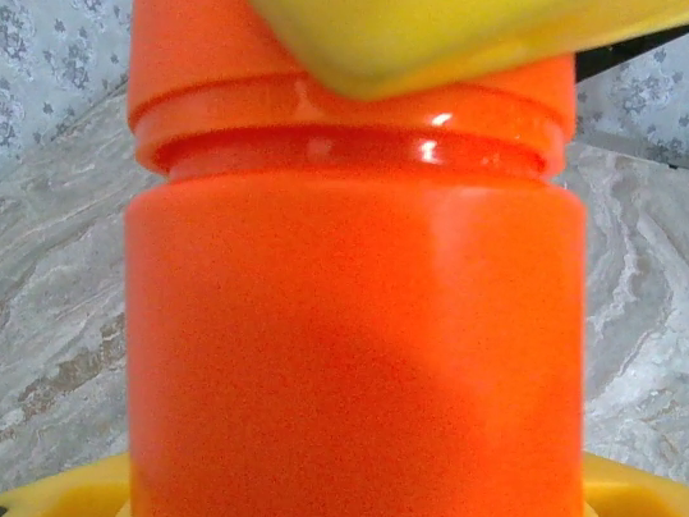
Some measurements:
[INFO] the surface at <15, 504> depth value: 0.06 m
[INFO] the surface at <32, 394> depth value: 0.36 m
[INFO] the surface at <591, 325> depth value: 0.41 m
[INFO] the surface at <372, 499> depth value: 0.05 m
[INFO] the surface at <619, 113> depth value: 0.60 m
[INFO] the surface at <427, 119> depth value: 0.05 m
